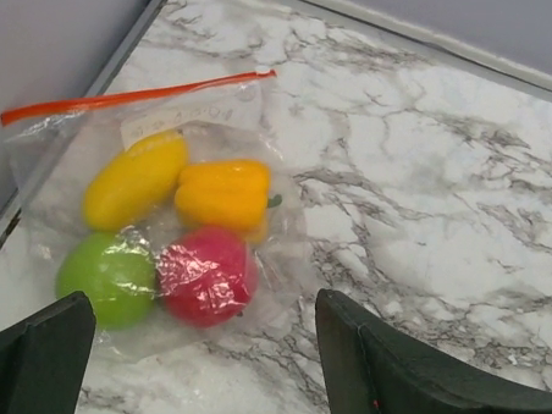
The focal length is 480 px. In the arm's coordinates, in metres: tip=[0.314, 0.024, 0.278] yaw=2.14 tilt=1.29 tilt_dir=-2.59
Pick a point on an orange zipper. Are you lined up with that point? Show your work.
Orange zipper: at (77, 105)
Where the gripper would land if lowered straight down: (198, 394)
Offset right in the picture ≈ -0.121 m
Offset up in the picture ≈ 0.262 m
Picture right, in the arm's axes = (cos(yaw), sin(yaw)) = (cos(2.14), sin(2.14)) = (-0.539, 0.842)
Picture up, in the arm's axes = (-sin(yaw), cos(yaw)) = (-0.842, -0.539)
Move = offset right × picture right + offset up × picture up = -0.121 × (-0.539, 0.842) + 0.262 × (-0.842, -0.539) = (-0.155, -0.243) m
New position = tip + move = (0.314, 0.024) + (-0.155, -0.243) = (0.159, -0.219) m
Length of the move = √((-0.155)² + (-0.243)²) = 0.288 m
Lined up (within 0.02 m)? 0.288 ≥ 0.02, so no
